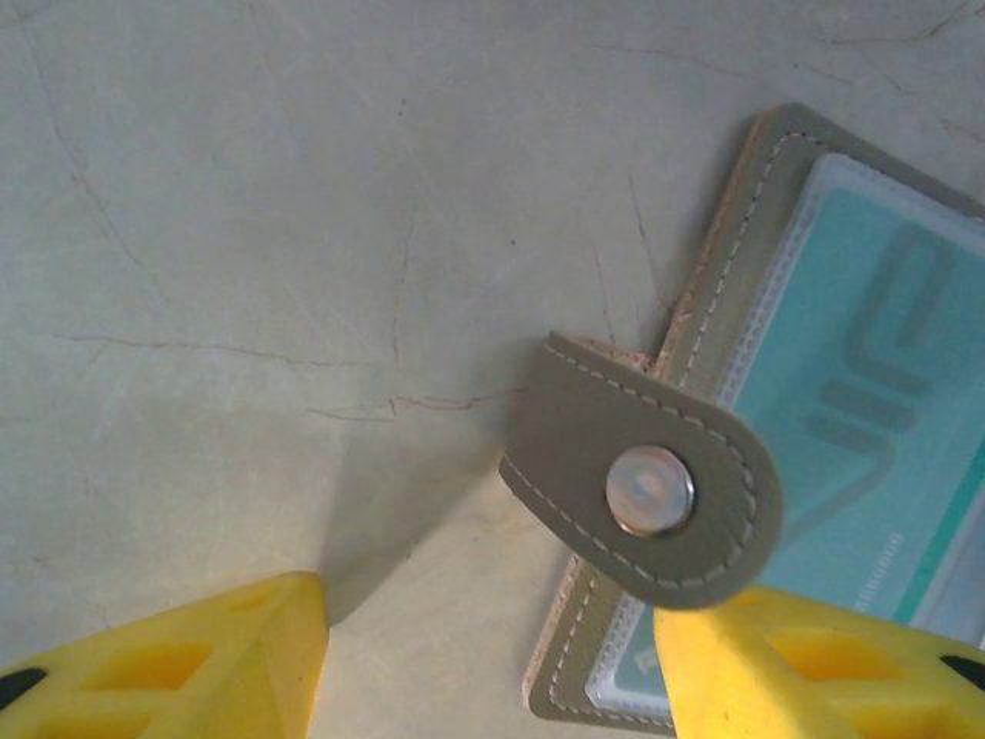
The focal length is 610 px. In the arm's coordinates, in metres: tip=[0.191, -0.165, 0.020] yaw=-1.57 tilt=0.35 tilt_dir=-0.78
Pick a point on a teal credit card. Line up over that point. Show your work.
Teal credit card: pixel (856, 376)
Spot straight below the gripper: (479, 580)
Error right in the picture: about 0.064 m
Error up in the picture: about 0.032 m
Picture right, in the arm's axes = (cos(yaw), sin(yaw)) = (cos(-1.57), sin(-1.57)) = (0.001, -1.000)
Picture up, in the arm's axes = (-sin(yaw), cos(yaw)) = (1.000, 0.001)
Move = error right * picture right + error up * picture up = 0.064 * (0.001, -1.000) + 0.032 * (1.000, 0.001) = (0.032, -0.064) m
Target = tip + move = (0.191, -0.165) + (0.032, -0.064) = (0.223, -0.229) m
Distance to move = sqrt(0.032^2 + (-0.064)^2) = 0.072 m
Lined up already (within 0.02 m)? 0.072 >= 0.02, so no
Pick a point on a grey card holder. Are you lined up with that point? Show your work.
Grey card holder: pixel (582, 411)
Spot straight below the gripper: (479, 580)
Error right in the picture: about 0.008 m
Error up in the picture: about 0.034 m
Picture right, in the arm's axes = (cos(yaw), sin(yaw)) = (cos(-1.57), sin(-1.57)) = (0.001, -1.000)
Picture up, in the arm's axes = (-sin(yaw), cos(yaw)) = (1.000, 0.001)
Move = error right * picture right + error up * picture up = 0.008 * (0.001, -1.000) + 0.034 * (1.000, 0.001) = (0.034, -0.008) m
Target = tip + move = (0.191, -0.165) + (0.034, -0.008) = (0.225, -0.173) m
Distance to move = sqrt(0.034^2 + (-0.008)^2) = 0.035 m
Lined up (within 0.02 m)? 0.035 >= 0.02, so no
